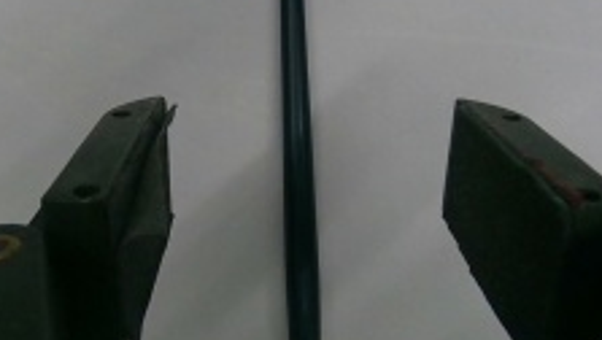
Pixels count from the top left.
If I'm looking through this camera, how far away is the thin brush at x=298, y=144?
approximately 15 cm

I'm trying to figure out if point x=144, y=152 or point x=85, y=114 is closer to the camera. Which?
point x=144, y=152

What is the distance between the thin brush at x=298, y=144 and point x=573, y=257, measured point to point?
approximately 8 cm

Between point x=228, y=128 and point x=306, y=300, how far is it?
approximately 5 cm

how far away is point x=306, y=300 from the camera in this shot
approximately 14 cm

